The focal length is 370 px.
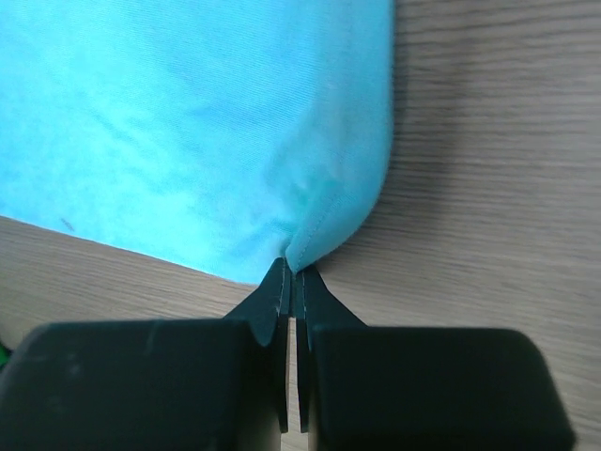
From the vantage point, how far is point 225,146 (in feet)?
0.447

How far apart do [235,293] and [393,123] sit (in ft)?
0.372

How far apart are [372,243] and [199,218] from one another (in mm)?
76

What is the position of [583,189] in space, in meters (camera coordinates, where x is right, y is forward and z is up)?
(0.076, 0.098, 0.010)

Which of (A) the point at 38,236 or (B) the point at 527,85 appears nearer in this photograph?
(B) the point at 527,85

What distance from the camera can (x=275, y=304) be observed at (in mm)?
95

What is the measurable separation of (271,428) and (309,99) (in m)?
0.089

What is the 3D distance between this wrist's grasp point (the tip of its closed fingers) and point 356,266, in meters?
0.025

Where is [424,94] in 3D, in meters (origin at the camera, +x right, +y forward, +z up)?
(0.034, 0.102, 0.037)

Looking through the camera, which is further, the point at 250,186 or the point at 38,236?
the point at 38,236

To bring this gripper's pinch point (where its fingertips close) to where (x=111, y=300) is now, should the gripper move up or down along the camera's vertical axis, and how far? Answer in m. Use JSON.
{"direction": "down", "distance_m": 0.031}

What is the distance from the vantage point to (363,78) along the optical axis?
0.341 feet

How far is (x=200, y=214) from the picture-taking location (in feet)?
0.526

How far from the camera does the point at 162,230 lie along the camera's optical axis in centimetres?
17.7

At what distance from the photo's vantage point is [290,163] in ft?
0.421

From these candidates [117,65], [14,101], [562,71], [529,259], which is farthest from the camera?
[14,101]

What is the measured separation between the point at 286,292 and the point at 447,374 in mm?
77

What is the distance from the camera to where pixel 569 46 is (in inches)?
3.35

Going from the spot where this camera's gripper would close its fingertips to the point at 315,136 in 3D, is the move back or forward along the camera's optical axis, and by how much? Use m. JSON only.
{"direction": "back", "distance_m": 0.031}

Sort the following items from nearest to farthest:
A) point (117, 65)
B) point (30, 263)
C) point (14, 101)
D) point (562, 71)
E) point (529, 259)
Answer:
1. point (562, 71)
2. point (529, 259)
3. point (117, 65)
4. point (14, 101)
5. point (30, 263)

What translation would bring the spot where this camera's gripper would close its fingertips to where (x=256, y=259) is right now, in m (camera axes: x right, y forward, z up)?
(-0.017, 0.010, 0.003)

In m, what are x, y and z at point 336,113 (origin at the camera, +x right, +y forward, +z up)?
(0.011, 0.112, 0.034)

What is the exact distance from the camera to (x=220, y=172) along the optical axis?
144 mm

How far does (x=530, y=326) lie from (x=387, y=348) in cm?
11.9

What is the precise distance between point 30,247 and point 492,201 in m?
0.275

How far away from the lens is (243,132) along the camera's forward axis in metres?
0.130
